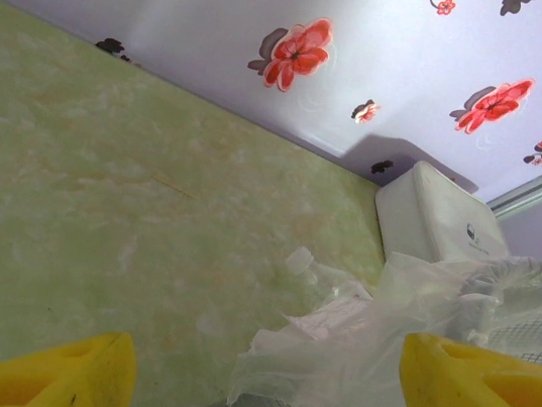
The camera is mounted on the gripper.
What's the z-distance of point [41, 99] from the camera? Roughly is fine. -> 384 millimeters
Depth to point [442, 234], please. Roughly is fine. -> 584 millimeters
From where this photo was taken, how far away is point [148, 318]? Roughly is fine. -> 347 millimeters
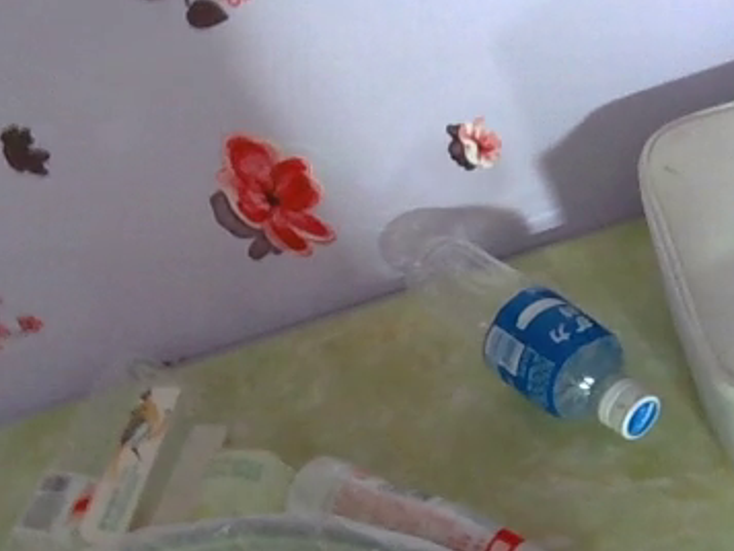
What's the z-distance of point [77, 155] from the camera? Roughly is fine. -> 591 millimeters
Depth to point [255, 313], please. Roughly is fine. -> 700 millimeters
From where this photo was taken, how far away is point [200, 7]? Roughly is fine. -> 515 millimeters
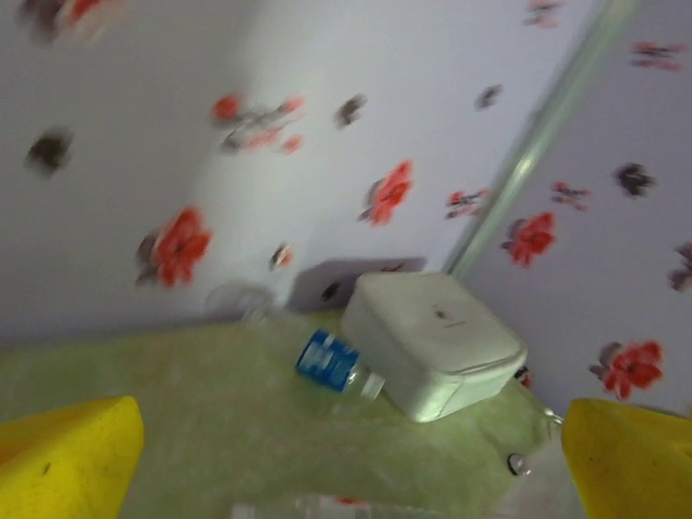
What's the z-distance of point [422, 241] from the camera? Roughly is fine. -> 823 millimeters
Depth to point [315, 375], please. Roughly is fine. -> 559 millimeters
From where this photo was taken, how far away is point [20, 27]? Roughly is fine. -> 329 millimeters
